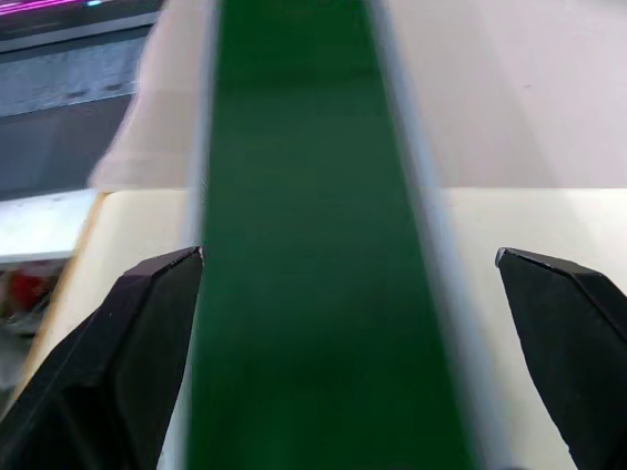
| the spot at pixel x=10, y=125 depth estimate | 39 centimetres |
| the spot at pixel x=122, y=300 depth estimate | 7 centimetres |
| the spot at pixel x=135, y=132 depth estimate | 25 centimetres |
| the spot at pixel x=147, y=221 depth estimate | 22 centimetres |
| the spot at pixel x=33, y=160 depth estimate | 37 centimetres |
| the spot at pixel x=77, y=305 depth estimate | 20 centimetres |
